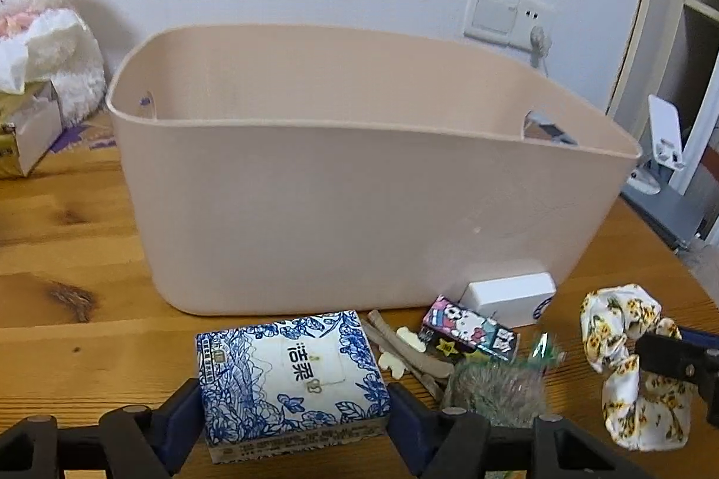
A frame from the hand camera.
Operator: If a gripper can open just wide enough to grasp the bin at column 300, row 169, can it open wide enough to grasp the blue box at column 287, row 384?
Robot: yes
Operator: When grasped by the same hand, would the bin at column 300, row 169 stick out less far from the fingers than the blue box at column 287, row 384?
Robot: no
